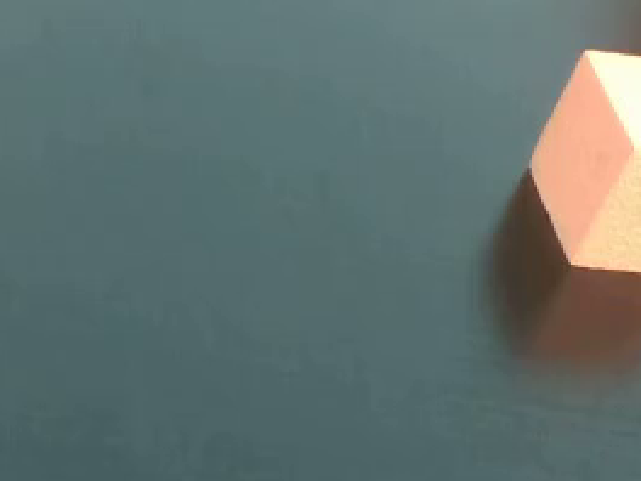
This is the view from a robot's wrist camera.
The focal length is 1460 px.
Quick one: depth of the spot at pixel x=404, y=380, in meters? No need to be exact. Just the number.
0.31
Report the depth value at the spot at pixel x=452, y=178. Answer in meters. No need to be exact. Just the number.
0.36
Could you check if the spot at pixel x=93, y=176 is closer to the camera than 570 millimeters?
yes
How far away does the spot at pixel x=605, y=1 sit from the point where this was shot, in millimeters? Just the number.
459
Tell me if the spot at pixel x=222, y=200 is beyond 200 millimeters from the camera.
yes
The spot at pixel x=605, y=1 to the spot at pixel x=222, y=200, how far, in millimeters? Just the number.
180
